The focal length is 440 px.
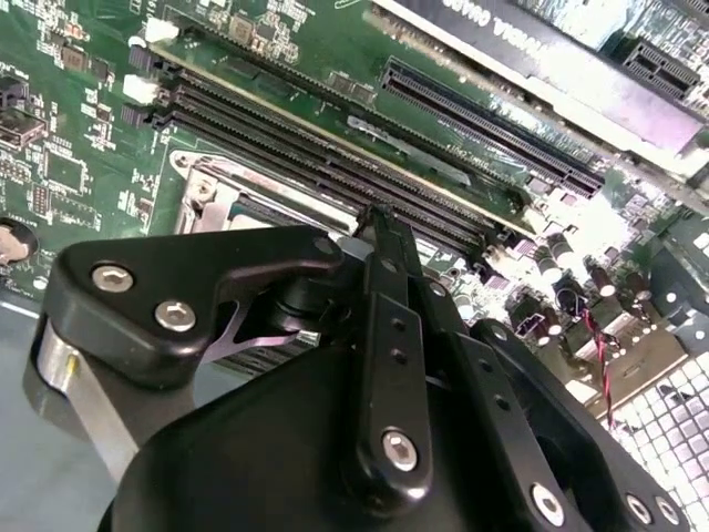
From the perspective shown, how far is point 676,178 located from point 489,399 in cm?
6.9

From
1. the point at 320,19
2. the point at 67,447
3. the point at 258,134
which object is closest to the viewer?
the point at 320,19

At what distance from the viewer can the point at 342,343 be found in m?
0.09

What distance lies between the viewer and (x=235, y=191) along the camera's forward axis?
17.8 cm

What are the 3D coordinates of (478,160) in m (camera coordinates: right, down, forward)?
(0.048, -0.040, 0.170)

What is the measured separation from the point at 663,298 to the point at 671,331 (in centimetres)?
1.6

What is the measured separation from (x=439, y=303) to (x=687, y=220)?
12.6cm

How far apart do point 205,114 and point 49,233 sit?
10.7cm

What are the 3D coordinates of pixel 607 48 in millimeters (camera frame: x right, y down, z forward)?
(83, -70, 142)

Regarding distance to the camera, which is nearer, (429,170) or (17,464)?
(429,170)

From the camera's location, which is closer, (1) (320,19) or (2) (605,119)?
(2) (605,119)

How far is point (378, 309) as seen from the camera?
0.10 meters

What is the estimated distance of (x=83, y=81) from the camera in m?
0.16

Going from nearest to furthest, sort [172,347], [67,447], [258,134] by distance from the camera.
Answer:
1. [172,347]
2. [258,134]
3. [67,447]

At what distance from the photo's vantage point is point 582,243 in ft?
0.61

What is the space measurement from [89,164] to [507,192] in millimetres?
172

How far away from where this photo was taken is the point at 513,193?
169mm

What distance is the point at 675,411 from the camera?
0.27 m

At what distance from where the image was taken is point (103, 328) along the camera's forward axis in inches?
2.68

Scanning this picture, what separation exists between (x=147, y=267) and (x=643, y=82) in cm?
10.1

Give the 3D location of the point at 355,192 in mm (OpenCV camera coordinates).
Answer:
(1, -28, 177)

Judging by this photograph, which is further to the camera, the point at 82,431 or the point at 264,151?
the point at 264,151

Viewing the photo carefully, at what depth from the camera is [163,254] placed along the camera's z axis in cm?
8.5
